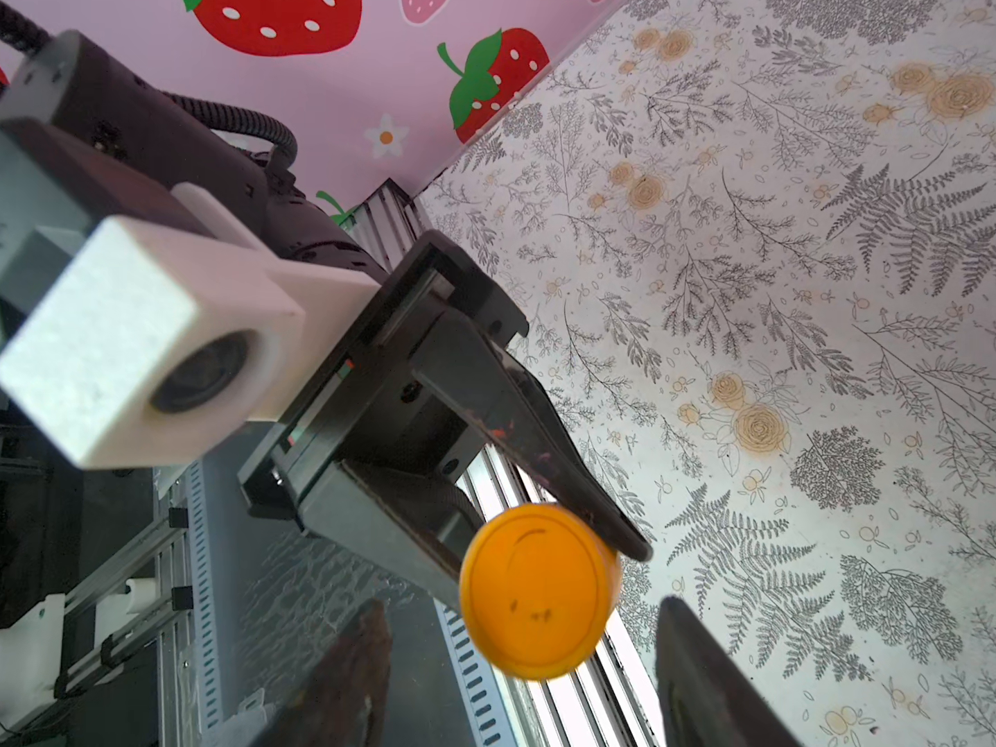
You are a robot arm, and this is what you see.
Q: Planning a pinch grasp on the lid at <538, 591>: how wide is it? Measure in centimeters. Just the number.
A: 3.3
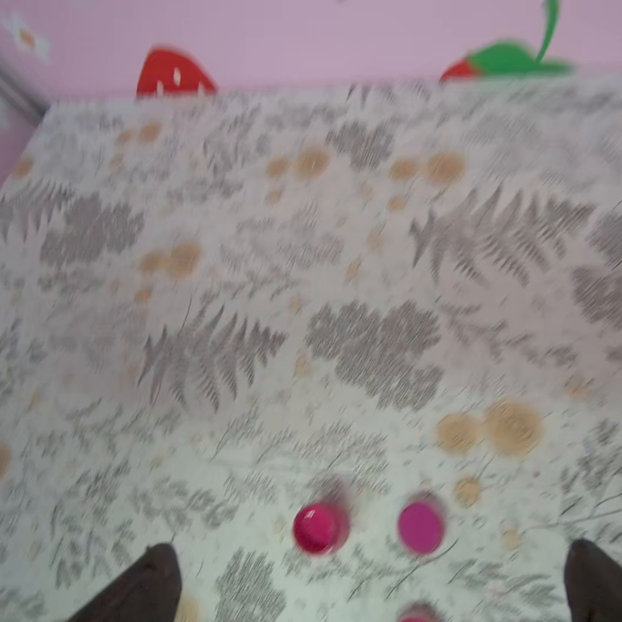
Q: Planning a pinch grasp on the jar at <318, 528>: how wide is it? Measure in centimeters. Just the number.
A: 4.1
